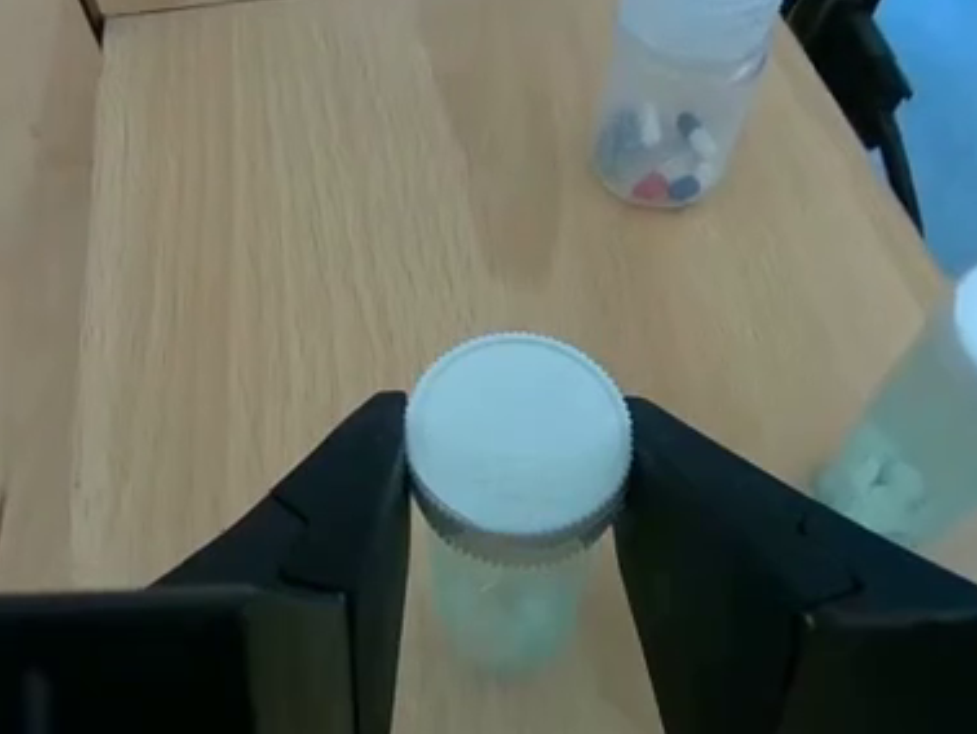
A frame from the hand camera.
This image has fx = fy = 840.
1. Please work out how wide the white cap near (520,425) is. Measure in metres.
Best guess: 0.026 m.
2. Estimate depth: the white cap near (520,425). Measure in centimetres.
Approximately 9.8 cm.
